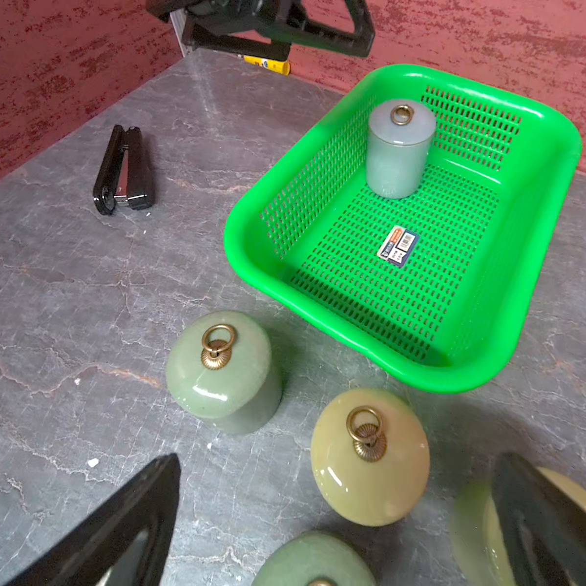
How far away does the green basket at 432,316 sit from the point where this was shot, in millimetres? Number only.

361

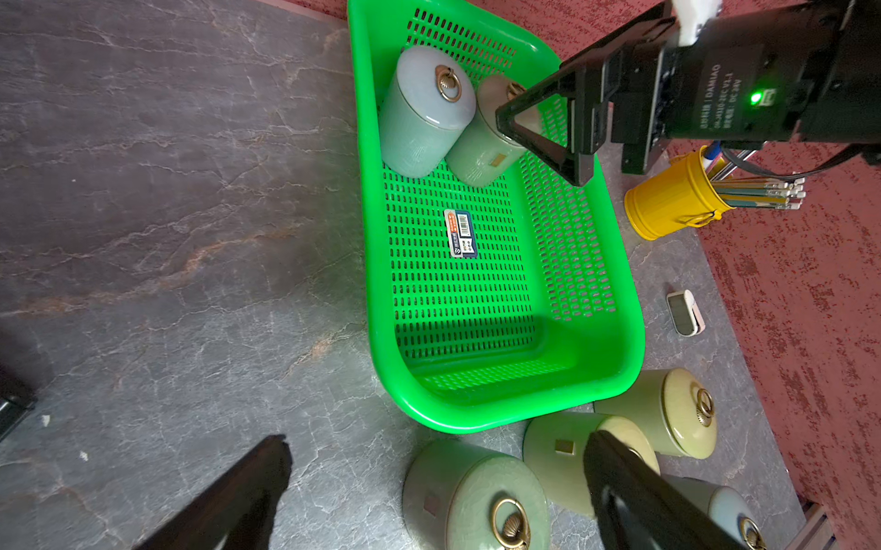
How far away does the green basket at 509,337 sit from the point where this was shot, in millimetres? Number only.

342

